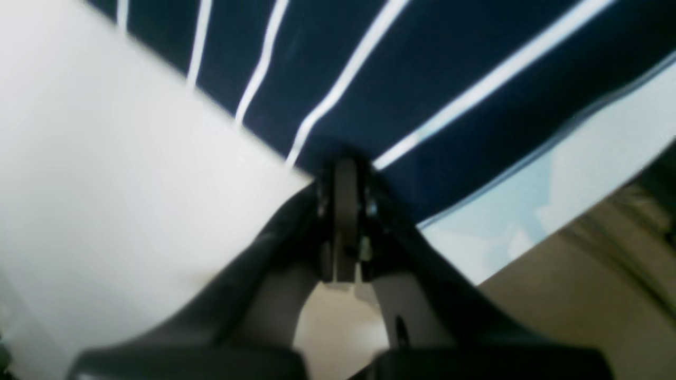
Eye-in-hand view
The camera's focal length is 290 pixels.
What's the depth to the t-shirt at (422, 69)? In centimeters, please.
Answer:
Approx. 10.4 cm
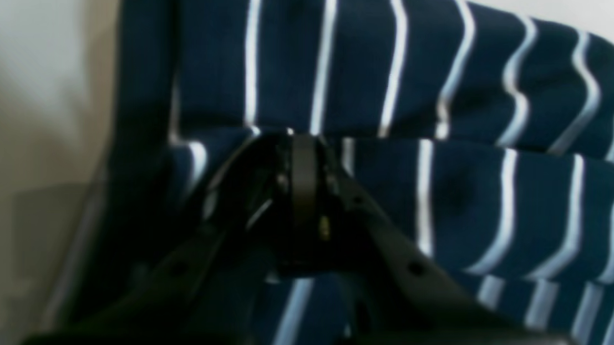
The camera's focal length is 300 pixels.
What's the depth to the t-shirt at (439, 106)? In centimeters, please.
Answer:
Approx. 13.0 cm
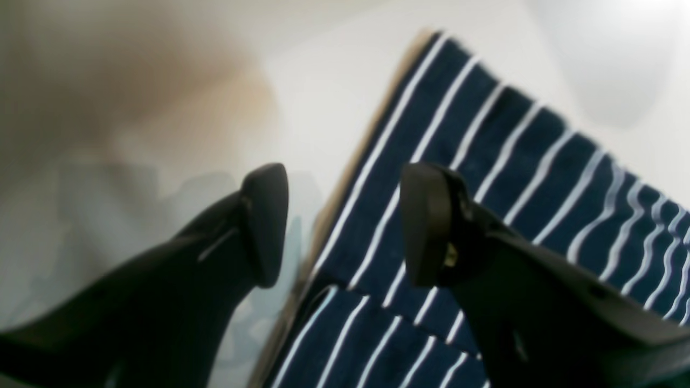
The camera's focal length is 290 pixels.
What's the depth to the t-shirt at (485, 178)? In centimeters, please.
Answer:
Approx. 20.0 cm
